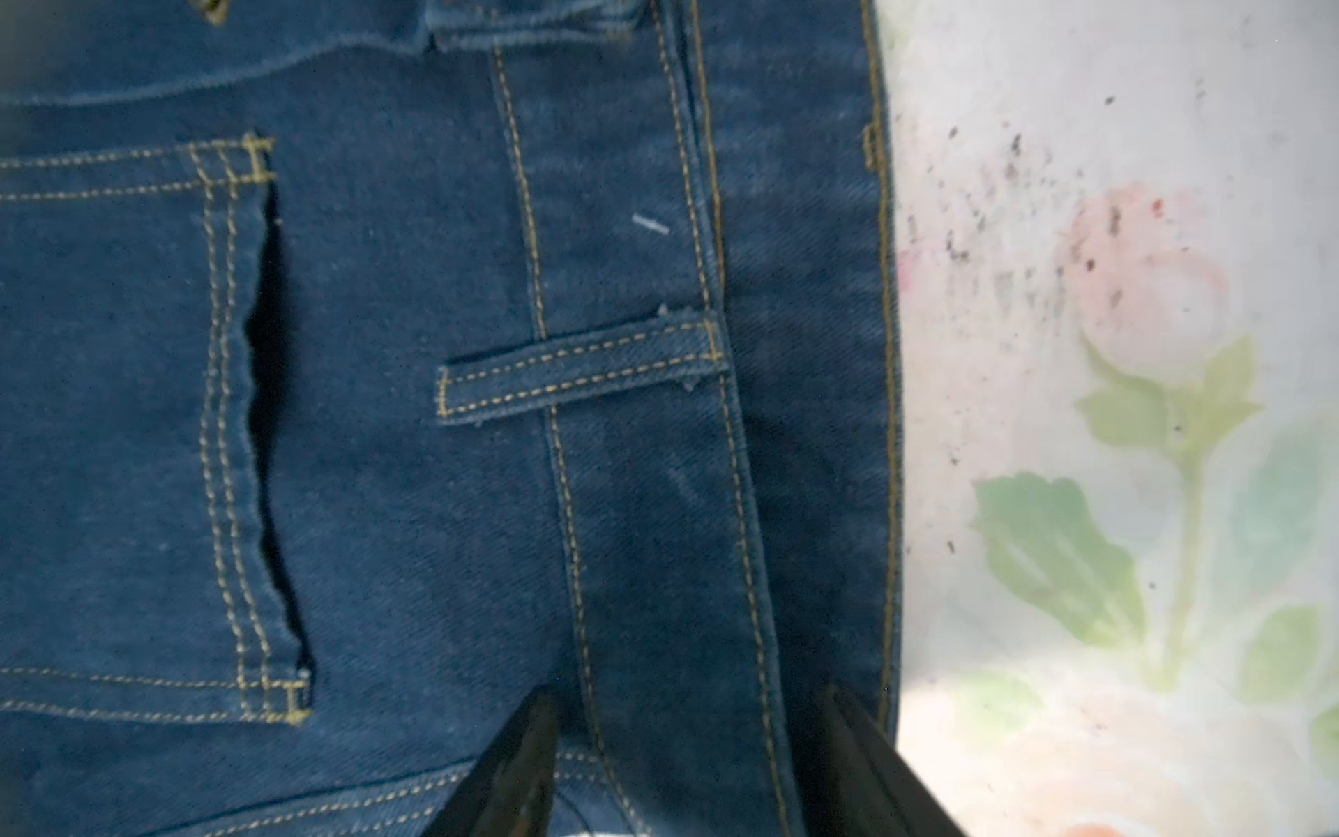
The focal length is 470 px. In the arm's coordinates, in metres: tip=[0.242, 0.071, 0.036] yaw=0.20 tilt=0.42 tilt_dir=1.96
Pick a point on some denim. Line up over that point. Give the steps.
Denim: pixel (448, 370)
Where the gripper would land: (679, 688)
Error right in the picture ~ -0.049 m
Error up in the picture ~ 0.061 m
Picture right, in the arm's axes = (cos(yaw), sin(yaw)) = (cos(0.20), sin(0.20)) = (0.980, 0.199)
Picture up, in the arm's axes = (-sin(yaw), cos(yaw)) = (-0.199, 0.980)
Move = error right * picture right + error up * picture up = -0.049 * (0.980, 0.199) + 0.061 * (-0.199, 0.980) = (-0.060, 0.050) m
New position = tip + move = (0.242, 0.071) + (-0.060, 0.050) = (0.182, 0.121) m
Distance to move = sqrt((-0.060)**2 + 0.050**2) = 0.078 m
Lined up to begin with (within 0.02 m)? 0.078 >= 0.02, so no
